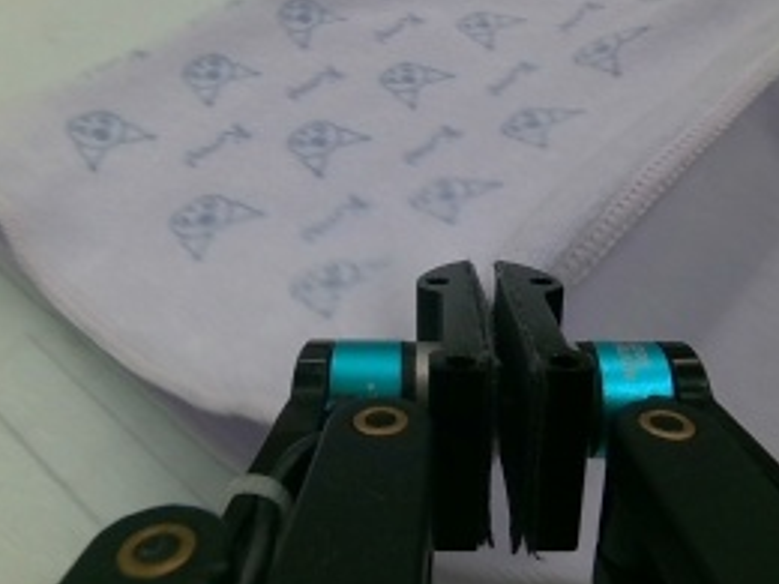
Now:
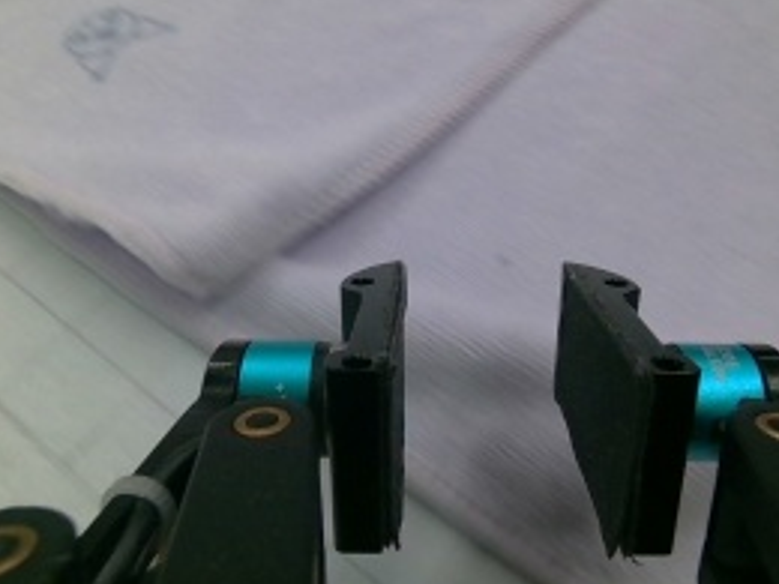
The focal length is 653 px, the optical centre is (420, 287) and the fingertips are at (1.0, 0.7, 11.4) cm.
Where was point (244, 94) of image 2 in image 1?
[315, 273]
